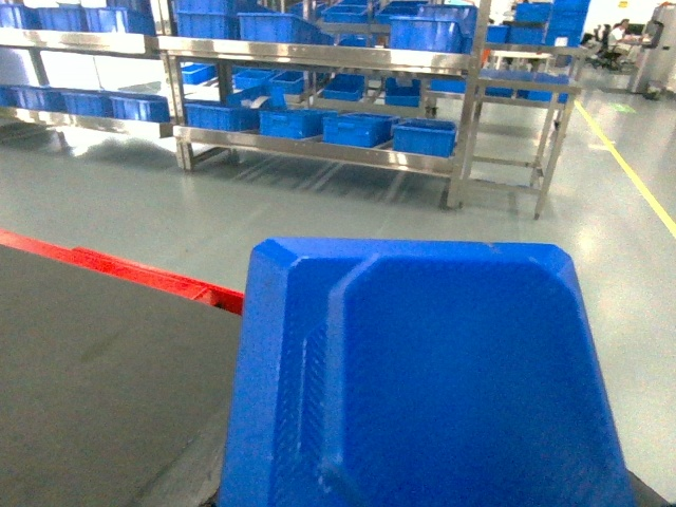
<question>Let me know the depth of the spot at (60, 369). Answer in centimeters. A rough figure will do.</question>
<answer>approximately 38 cm</answer>
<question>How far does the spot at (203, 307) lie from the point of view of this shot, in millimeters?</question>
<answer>approximately 465 mm</answer>
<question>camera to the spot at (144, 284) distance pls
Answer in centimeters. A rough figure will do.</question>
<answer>approximately 50 cm</answer>
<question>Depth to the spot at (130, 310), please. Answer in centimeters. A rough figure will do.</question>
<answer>approximately 46 cm</answer>
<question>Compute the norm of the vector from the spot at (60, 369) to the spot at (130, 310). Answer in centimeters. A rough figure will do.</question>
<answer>approximately 9 cm</answer>
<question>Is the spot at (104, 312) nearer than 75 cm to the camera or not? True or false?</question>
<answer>true</answer>
